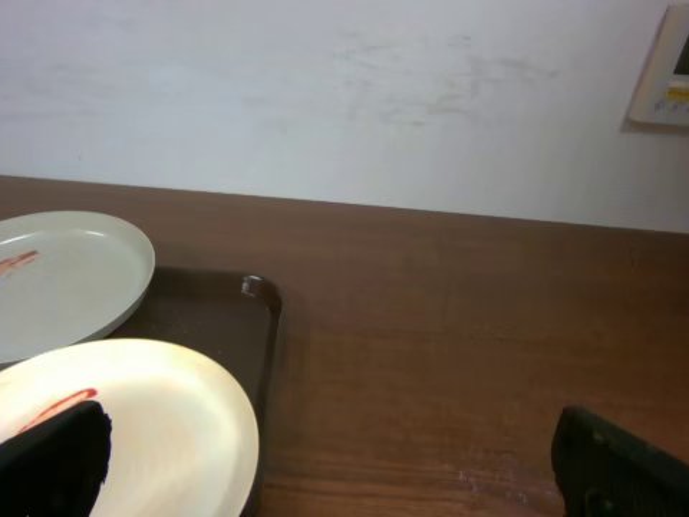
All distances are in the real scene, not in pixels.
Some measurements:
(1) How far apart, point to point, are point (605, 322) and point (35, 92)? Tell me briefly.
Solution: Straight line: 680 mm.
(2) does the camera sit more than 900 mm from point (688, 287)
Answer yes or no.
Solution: no
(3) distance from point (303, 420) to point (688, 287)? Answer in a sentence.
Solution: I get 452 mm.
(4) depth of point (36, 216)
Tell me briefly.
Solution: 425 mm, roughly.
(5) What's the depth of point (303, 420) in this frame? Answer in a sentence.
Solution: Point (303, 420) sits about 303 mm away.
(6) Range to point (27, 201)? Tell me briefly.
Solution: 542 mm or so.
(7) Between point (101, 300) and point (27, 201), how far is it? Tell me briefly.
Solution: Around 266 mm, point to point.
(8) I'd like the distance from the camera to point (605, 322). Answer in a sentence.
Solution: The depth is 436 mm.
